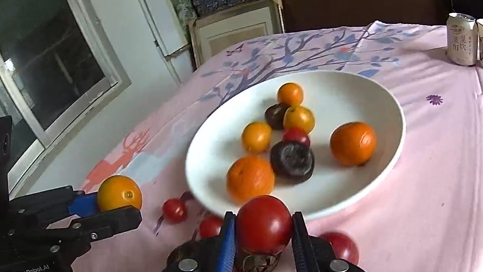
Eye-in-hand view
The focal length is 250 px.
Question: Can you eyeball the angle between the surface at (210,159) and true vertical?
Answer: approximately 50°

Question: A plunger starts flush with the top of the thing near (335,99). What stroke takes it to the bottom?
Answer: approximately 3.1 centimetres

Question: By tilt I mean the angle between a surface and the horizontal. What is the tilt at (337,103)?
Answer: approximately 15°

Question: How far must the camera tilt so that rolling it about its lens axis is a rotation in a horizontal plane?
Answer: approximately 57°

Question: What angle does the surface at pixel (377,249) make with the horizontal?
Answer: approximately 0°

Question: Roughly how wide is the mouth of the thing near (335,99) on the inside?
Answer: approximately 24.7 centimetres

